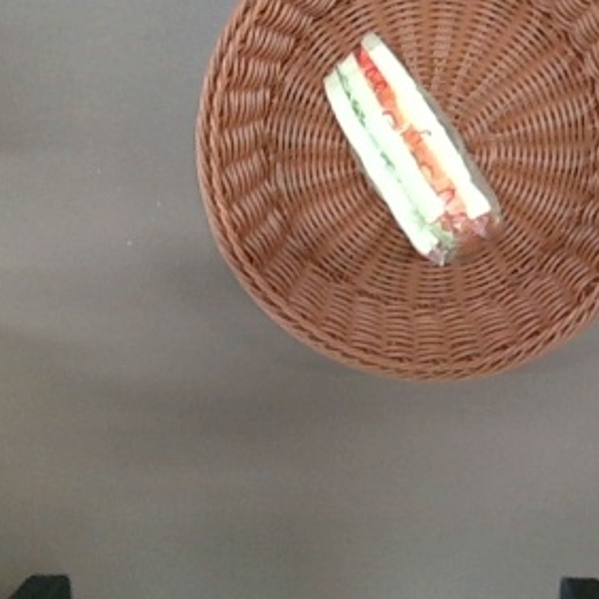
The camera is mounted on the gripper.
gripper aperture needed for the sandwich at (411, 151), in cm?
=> 5.4 centimeters
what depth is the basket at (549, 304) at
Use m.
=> 0.551 meters
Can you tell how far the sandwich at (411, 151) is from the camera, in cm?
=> 46.4 centimeters
